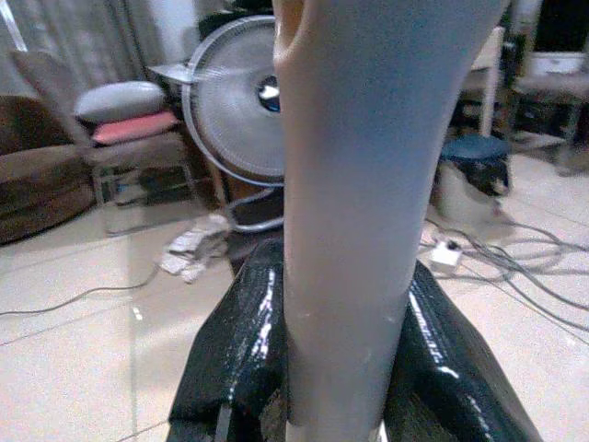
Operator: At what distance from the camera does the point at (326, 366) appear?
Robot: roughly 62 mm
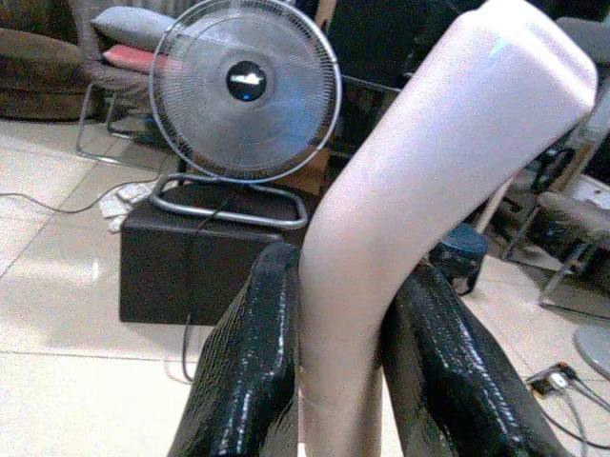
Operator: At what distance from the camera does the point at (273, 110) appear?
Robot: roughly 886 mm
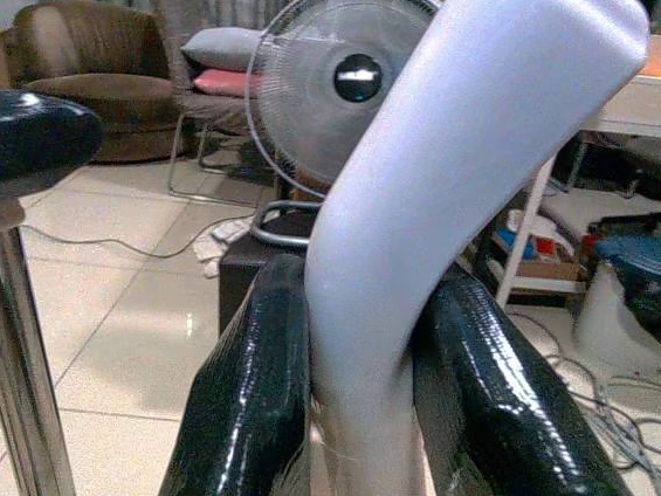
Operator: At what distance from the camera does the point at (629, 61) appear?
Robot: roughly 63 mm
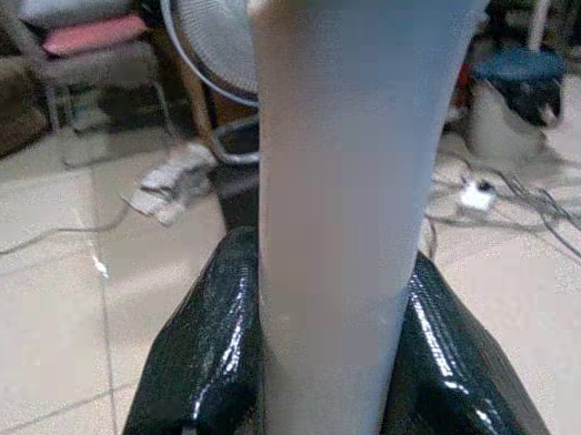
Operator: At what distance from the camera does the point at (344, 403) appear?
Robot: roughly 67 mm
